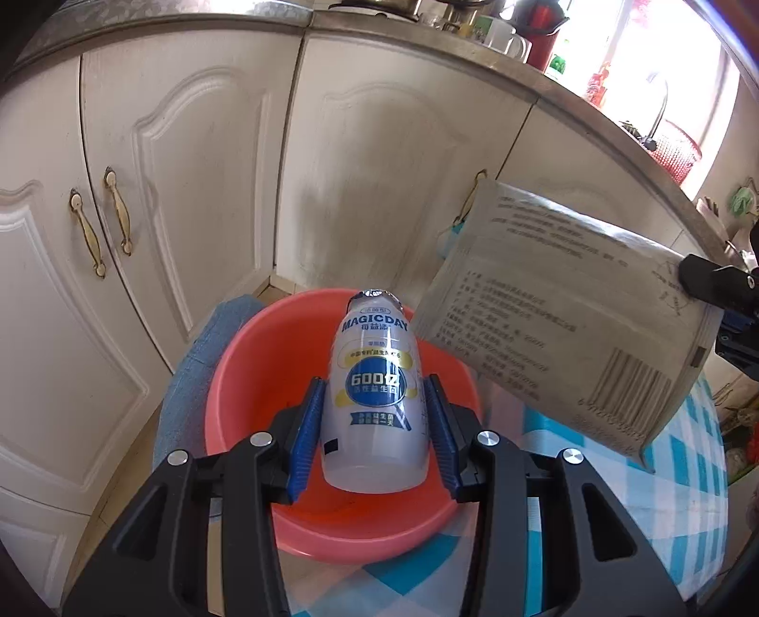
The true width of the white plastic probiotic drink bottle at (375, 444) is 3.6 cm.
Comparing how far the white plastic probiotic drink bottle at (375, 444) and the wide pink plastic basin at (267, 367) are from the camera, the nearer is the white plastic probiotic drink bottle.
